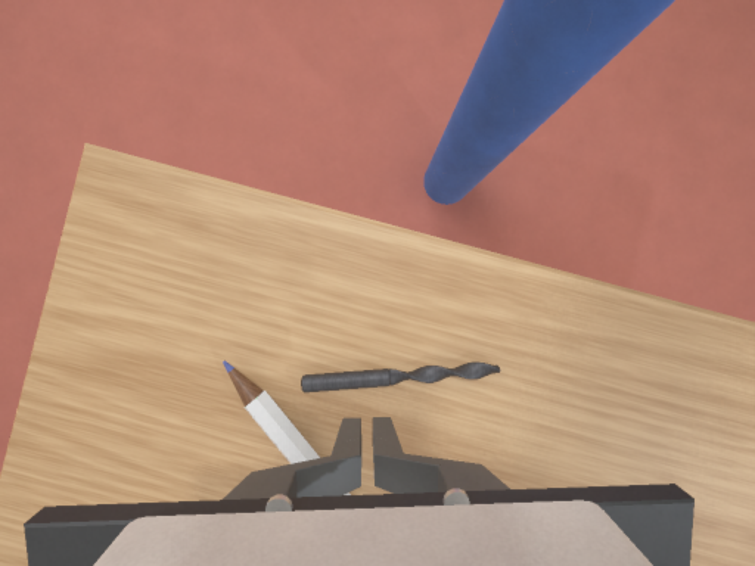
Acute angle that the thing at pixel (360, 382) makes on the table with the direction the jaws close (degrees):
3
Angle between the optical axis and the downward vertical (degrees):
1
